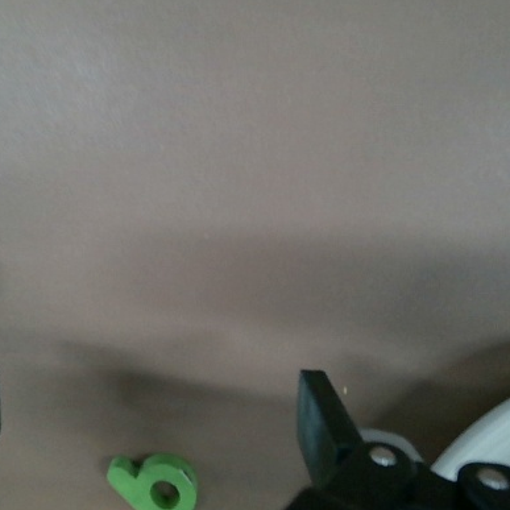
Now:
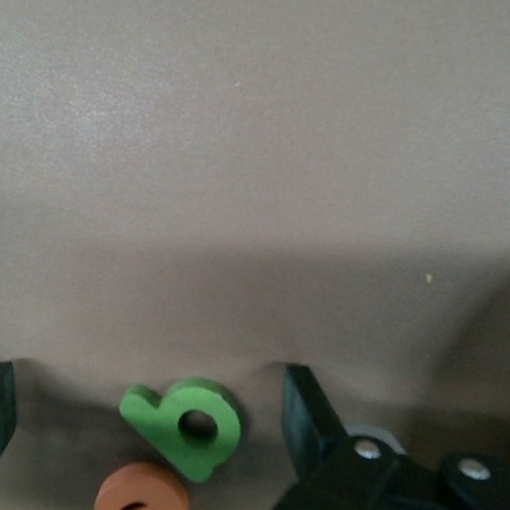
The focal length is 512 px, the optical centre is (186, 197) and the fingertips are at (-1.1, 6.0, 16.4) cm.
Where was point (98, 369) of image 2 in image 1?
[91, 442]
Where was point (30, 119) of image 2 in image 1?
[49, 241]
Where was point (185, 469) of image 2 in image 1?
out of view
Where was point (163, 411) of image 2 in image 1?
[139, 480]
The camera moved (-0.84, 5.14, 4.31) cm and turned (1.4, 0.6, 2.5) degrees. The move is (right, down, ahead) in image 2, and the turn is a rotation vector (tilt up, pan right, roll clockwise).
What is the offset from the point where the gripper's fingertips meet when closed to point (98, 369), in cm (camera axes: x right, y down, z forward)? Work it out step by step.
Same point in image 1: (91, 442)
Lens distortion: small
Corrected for the turn = (91, 442) rotated by (-1.4, -0.6, -2.5) degrees = (95, 462)
Shift in y = 462 - 369 = 93 px
Pixels from centre = 462 - 197 = 265 px
Depth = (focal length · move down - pixels from centre · move ahead) / shift = (512 · 5.14 - 265 · 4.31) / 93 = (2631.68 - 1142.15) / 93 = 1489.53 / 93 = 16.0 cm
Right of the camera = (x - centre x) · depth / focal length = (98 - 186) · 16.0 / 512 = -2.8 cm
Down from the camera = (y - centre y) · depth / focal length = (369 - 197) · 16.0 / 512 = 5.4 cm
From the fingertips = (right, down, depth) - fingertips = (-2.8, 5.4, 16.0) - (-1.1, 6.0, 16.4) = (-1.7, -0.6, -0.4) cm
Between the fingers? yes
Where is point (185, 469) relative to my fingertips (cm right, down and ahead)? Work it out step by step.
Same point in image 1: out of view, so can't triangulate
Depth by eye ≈ 14.4 cm
Right of the camera = (x - centre x) · depth / focal length = (185 - 186) · 14.4 / 512 = 0.0 cm
Down from the camera = (y - centre y) · depth / focal length = (469 - 197) · 14.4 / 512 = 7.7 cm
From the fingertips = (right, down, depth) - fingertips = (0.0, 7.7, 14.4) - (-1.1, 6.0, 16.4) = (1.1, 1.7, -2.0) cm
Between the fingers? maybe
